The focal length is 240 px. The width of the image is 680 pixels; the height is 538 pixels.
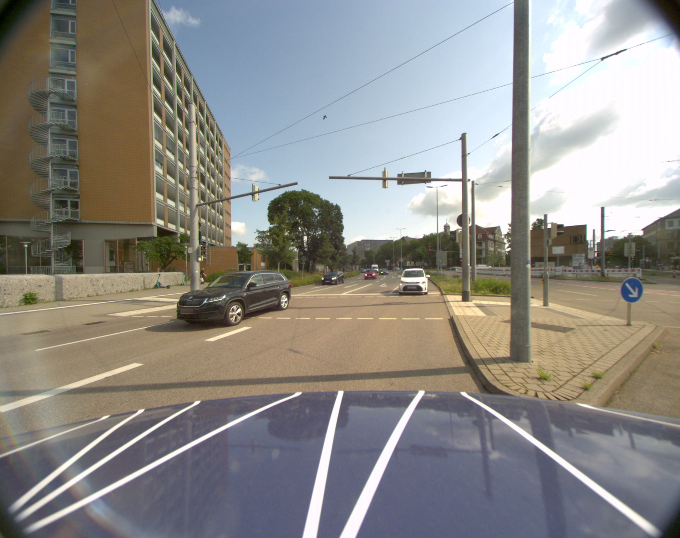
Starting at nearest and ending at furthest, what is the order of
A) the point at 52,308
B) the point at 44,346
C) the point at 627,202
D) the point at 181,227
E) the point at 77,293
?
the point at 627,202, the point at 44,346, the point at 52,308, the point at 77,293, the point at 181,227

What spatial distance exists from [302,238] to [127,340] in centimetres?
4355

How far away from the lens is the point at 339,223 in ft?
174

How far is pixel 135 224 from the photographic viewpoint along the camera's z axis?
3056 centimetres

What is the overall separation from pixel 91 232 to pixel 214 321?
36.4 m

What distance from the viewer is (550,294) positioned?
13.6m

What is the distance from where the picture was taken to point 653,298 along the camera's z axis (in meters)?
11.3

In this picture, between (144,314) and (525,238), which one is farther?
(525,238)

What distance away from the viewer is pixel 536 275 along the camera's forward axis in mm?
28894

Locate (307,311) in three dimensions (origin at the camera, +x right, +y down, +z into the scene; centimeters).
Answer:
(-141, 167, 1004)

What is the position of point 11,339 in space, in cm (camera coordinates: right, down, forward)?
(-967, 197, 700)

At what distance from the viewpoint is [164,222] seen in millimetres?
34323

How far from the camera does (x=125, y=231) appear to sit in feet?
99.7

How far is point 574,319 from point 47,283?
2286cm

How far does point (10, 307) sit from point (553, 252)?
5667 cm

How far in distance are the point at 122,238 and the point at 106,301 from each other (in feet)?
76.5

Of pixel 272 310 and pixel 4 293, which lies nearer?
pixel 272 310

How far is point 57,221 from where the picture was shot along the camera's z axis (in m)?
26.9

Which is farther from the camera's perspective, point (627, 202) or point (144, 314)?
point (144, 314)

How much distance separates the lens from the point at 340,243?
57873mm

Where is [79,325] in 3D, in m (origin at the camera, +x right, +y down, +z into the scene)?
(-9.39, 1.92, 8.55)

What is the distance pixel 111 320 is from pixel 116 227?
29.4m

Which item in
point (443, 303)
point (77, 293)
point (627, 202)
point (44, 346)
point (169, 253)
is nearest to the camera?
point (627, 202)
